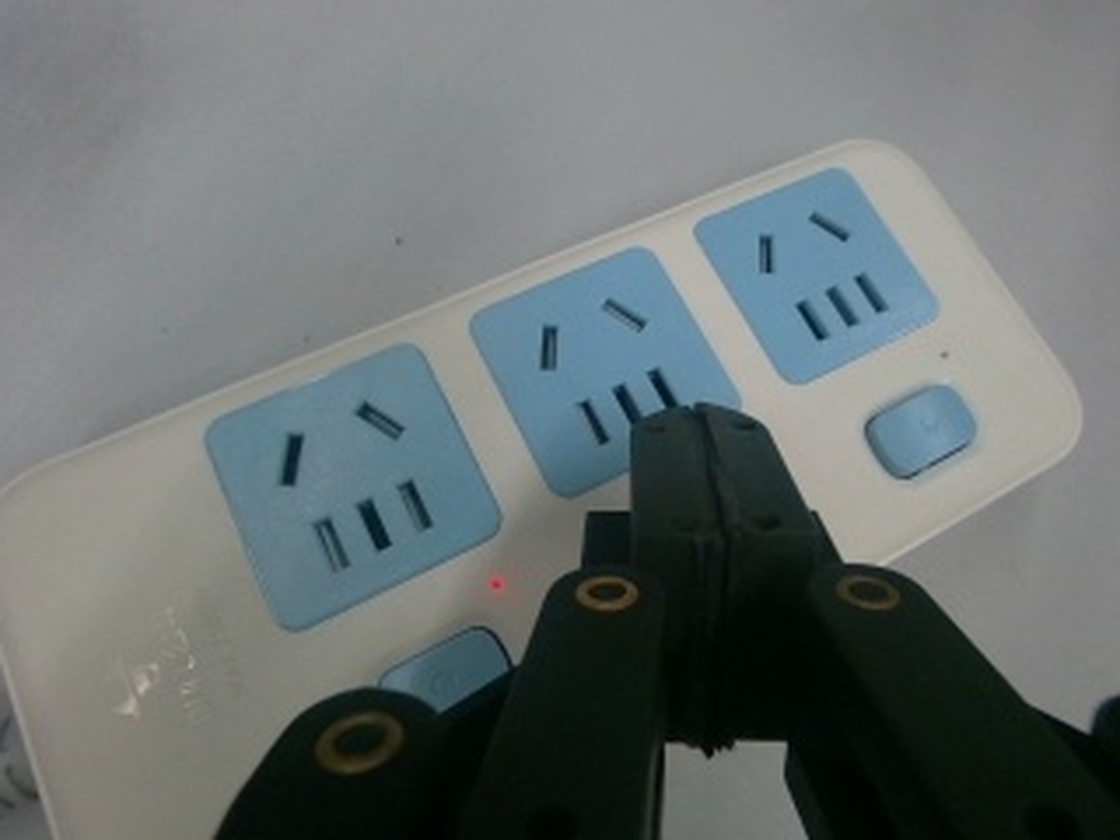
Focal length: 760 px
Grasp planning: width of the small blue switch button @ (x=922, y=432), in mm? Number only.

12

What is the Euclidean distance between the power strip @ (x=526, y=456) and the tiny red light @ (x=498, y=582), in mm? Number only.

19

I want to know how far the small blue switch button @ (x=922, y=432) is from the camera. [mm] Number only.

124

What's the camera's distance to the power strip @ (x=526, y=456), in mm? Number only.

116

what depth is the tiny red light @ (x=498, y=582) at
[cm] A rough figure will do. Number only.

11

